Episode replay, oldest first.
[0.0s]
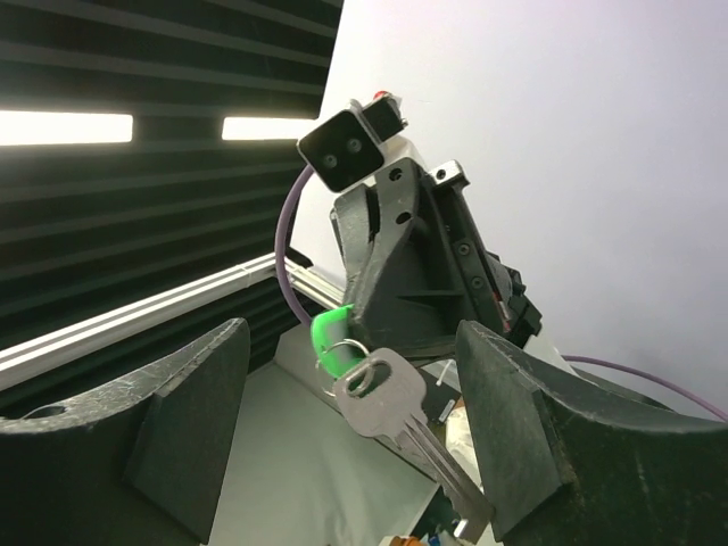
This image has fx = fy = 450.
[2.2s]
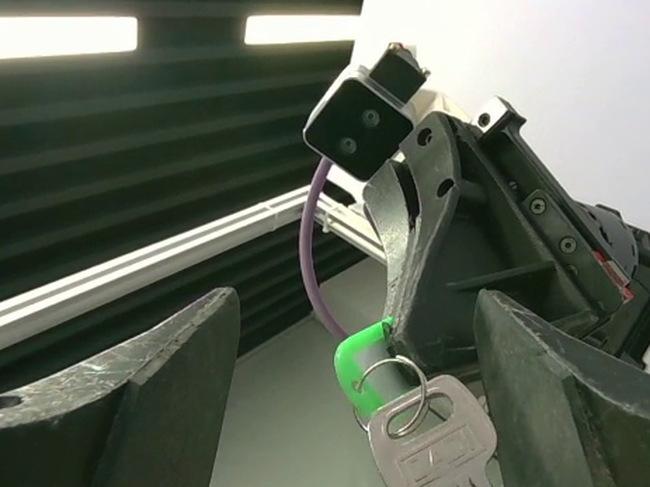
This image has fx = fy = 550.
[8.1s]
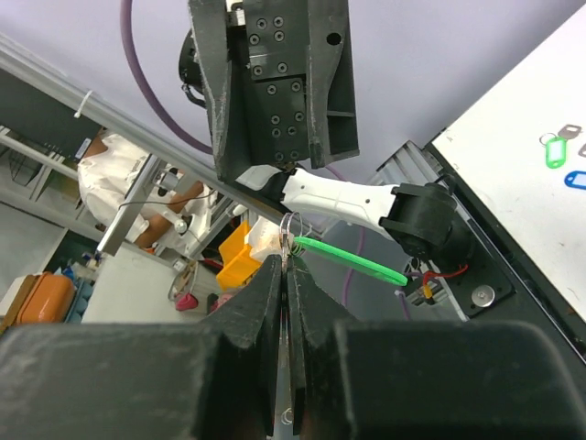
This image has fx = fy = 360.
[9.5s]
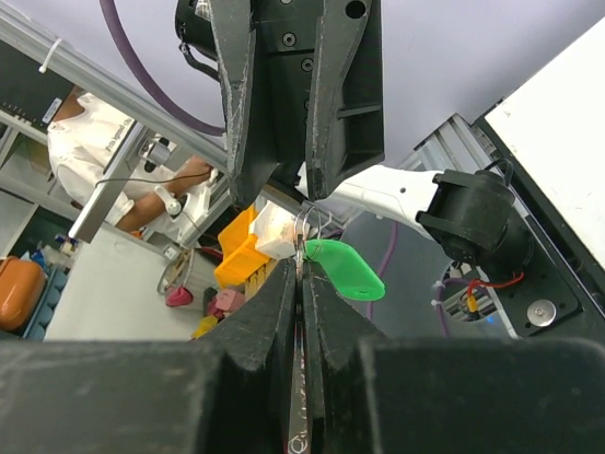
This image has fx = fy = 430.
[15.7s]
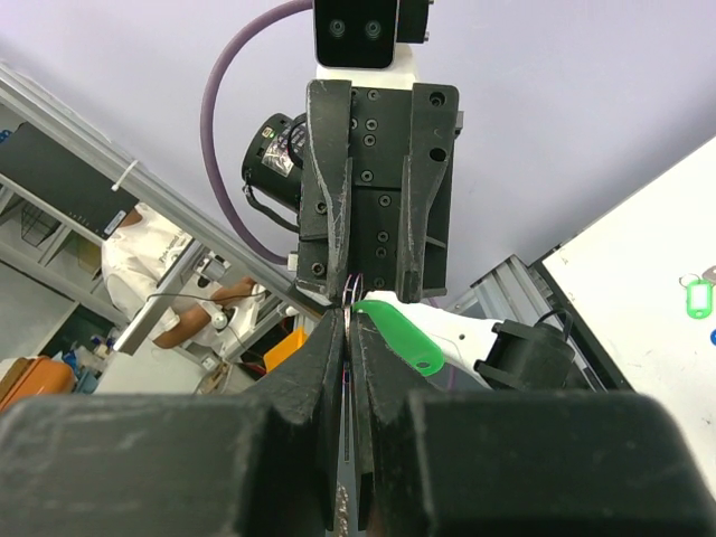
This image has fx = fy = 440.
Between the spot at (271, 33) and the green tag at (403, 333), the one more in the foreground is the green tag at (403, 333).
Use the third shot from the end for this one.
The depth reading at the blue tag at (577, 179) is 17.6 in.
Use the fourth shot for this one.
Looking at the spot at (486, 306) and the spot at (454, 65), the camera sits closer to the spot at (486, 306).
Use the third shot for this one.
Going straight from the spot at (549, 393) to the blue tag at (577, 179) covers 21.2 in.
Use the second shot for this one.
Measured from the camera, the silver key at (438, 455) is 4.4 in away.
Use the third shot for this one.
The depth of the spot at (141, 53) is 22.8 in.
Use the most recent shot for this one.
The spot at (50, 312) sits 100.3 in from the camera.
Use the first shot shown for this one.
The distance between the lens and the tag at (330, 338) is 5.6 in.
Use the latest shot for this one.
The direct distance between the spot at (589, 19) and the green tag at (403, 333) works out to 22.9 in.
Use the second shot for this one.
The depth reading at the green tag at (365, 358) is 5.1 in.
